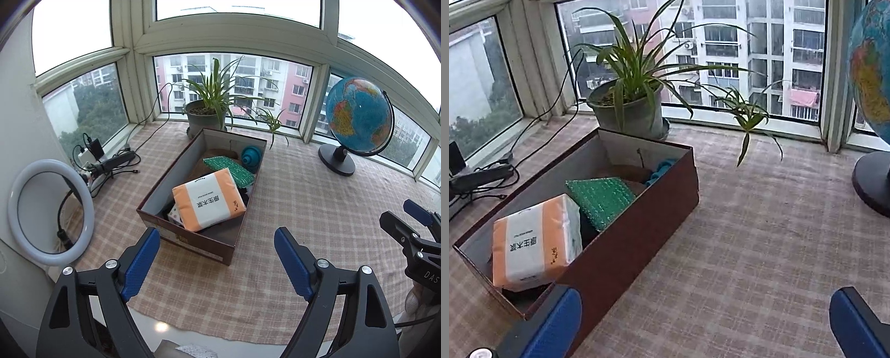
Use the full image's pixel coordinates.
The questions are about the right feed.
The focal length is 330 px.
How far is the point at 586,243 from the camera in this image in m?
0.370

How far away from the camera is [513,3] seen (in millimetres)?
672

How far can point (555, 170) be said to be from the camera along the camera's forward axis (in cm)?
49.4

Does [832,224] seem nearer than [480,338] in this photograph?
No

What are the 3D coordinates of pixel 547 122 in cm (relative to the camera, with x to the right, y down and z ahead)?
(-33.8, -15.6, 86.0)

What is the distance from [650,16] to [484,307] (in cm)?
62.1

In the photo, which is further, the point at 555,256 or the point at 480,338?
the point at 480,338

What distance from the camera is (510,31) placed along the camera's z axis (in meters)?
0.714

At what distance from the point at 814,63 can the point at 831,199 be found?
261 millimetres

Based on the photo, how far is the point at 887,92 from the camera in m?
0.305

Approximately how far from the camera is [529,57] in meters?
0.764

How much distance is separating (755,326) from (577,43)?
29.93 inches

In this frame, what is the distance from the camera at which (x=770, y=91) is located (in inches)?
24.79

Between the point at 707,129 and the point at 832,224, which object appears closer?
the point at 832,224

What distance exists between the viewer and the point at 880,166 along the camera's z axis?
495 millimetres

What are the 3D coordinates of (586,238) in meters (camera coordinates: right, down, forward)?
(-0.097, 0.068, 0.376)

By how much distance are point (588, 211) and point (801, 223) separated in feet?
0.965
